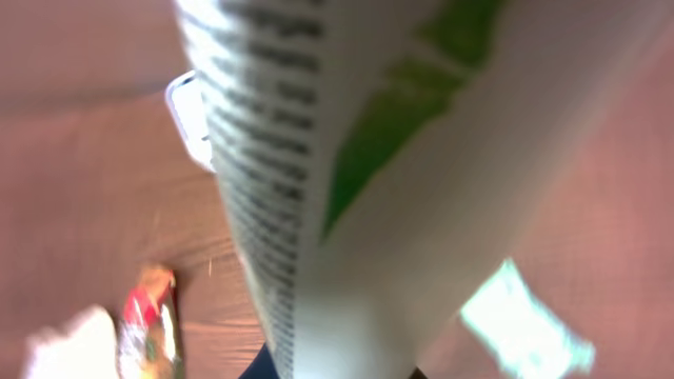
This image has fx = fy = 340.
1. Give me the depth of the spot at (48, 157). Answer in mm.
approx. 584 millimeters
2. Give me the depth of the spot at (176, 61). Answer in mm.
approx. 524 millimeters
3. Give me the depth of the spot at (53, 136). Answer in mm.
approx. 594 millimeters
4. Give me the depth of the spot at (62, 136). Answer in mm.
approx. 589 millimeters
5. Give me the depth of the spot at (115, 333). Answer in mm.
approx. 470 millimeters
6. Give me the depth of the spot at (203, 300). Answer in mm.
approx. 467 millimeters
